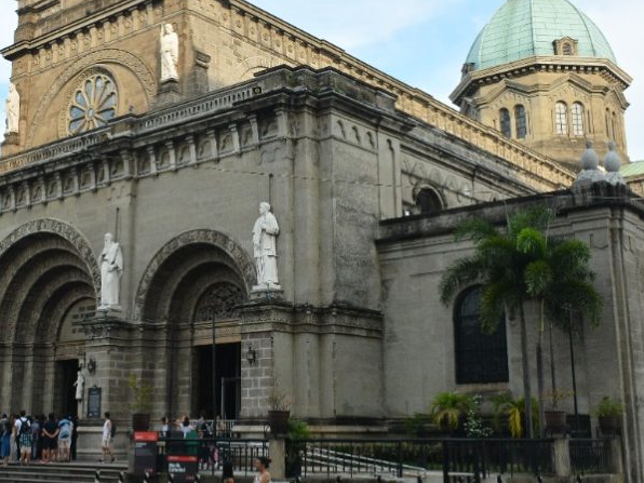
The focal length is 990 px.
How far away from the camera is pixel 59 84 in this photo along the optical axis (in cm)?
4232

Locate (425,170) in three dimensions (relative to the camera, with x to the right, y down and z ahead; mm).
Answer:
(3608, -2505, 34553)

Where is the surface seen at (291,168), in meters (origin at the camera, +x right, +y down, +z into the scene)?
(-0.93, -2.21, 29.52)

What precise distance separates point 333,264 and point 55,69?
20026 mm

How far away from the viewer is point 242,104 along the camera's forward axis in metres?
30.3

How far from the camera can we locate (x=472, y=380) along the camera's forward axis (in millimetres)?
29319

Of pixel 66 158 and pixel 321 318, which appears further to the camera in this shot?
pixel 66 158

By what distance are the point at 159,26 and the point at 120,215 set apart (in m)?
8.80

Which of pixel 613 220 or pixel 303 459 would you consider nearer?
pixel 303 459

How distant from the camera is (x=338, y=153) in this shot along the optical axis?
29939 millimetres

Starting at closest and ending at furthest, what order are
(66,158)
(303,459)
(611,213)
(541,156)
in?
(303,459) → (611,213) → (66,158) → (541,156)

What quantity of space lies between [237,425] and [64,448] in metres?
6.71

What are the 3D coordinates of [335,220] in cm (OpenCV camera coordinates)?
(40, -62, 2931)

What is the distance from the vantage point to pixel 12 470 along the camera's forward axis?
2915cm

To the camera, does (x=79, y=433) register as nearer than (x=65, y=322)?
Yes

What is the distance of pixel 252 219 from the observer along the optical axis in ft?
98.5

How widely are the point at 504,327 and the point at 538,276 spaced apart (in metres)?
4.40

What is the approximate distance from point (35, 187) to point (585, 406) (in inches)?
867

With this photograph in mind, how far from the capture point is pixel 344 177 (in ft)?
98.6

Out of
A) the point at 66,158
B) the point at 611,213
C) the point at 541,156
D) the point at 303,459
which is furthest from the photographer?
the point at 541,156

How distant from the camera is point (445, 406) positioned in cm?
2707

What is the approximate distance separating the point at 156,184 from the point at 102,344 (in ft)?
18.5

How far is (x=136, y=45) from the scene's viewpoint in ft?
128
